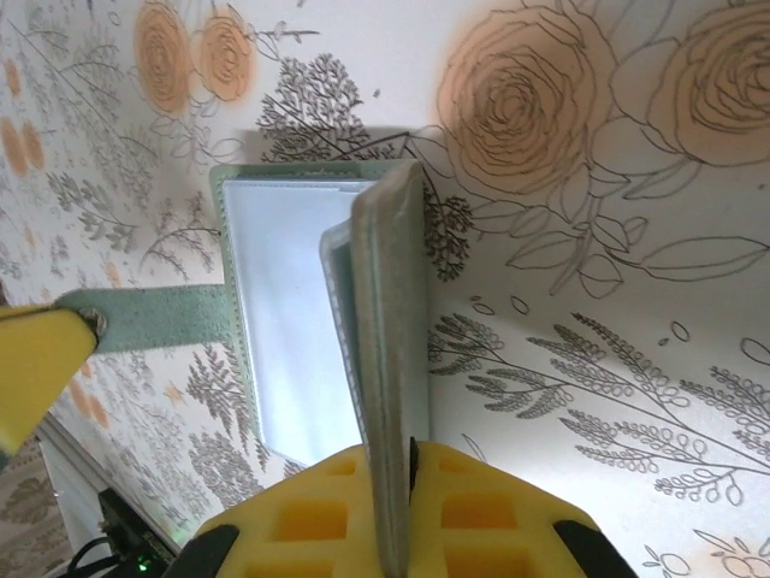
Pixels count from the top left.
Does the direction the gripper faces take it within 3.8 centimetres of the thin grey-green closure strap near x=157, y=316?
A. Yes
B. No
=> B
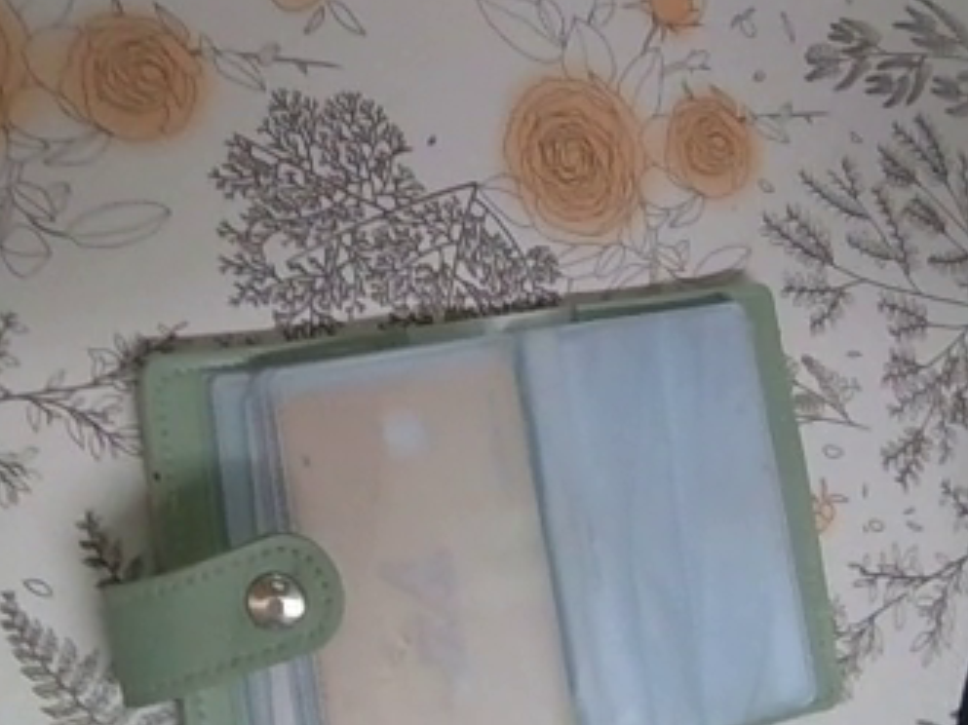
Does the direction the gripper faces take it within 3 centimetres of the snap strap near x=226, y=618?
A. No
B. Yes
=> A
